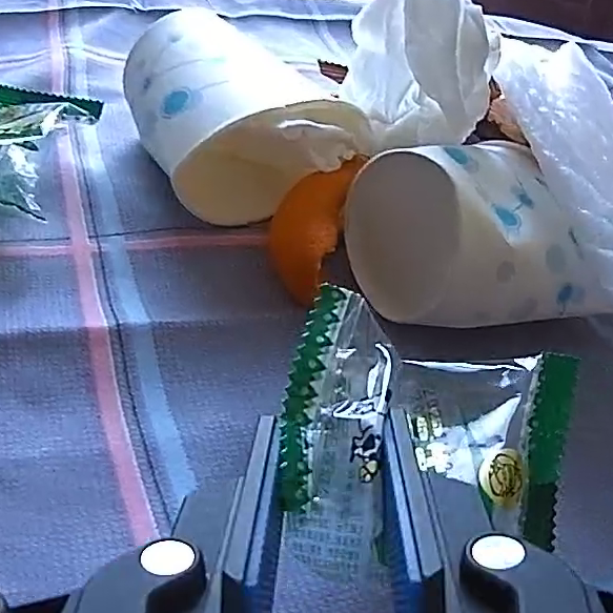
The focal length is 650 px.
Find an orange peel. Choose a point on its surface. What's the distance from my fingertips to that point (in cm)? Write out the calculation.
Where the fingertips would meet: at (326, 436), depth ≈ 13.1 cm
Orange peel: at (306, 225), depth ≈ 19.6 cm
Ahead = object depth - fingertip depth = 19.6 - 13.1 = 6.5 cm
Right of the fingertips ≈ -0.6 cm
Down from the fingertips ≈ -4.7 cm
Distance = sqrt(ahead^2 + right^2 + down^2) = sqrt(6.5^2 + (-0.6)^2 + (-4.7)^2) = 8.0 cm
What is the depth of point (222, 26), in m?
0.236
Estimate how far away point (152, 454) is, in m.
0.146
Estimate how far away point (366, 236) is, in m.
0.193
